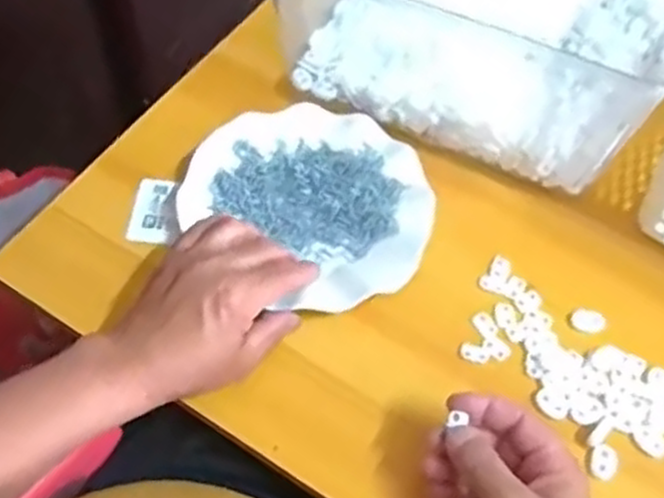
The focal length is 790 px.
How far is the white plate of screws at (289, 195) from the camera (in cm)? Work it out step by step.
Edge pixels: (175, 208), (436, 208)
Real size: about 19.7 cm
Apparent size = 436 - 175 = 261 px
Depth = focal length * real size / apparent size = 790 * 19.7 / 261 = 59.6 cm
